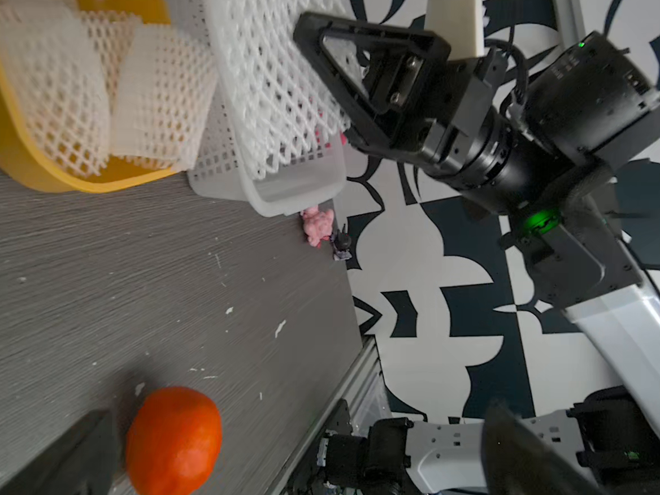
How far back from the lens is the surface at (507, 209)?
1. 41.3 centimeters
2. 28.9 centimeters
2
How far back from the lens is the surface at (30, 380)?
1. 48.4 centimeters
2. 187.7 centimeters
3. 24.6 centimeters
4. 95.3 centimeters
3
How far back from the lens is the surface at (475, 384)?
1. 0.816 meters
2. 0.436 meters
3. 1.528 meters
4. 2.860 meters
1
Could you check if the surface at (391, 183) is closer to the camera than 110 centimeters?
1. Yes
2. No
1
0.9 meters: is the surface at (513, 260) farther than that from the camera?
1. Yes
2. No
2
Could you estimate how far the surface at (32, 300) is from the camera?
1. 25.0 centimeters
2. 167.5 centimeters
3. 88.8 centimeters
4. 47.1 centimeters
1
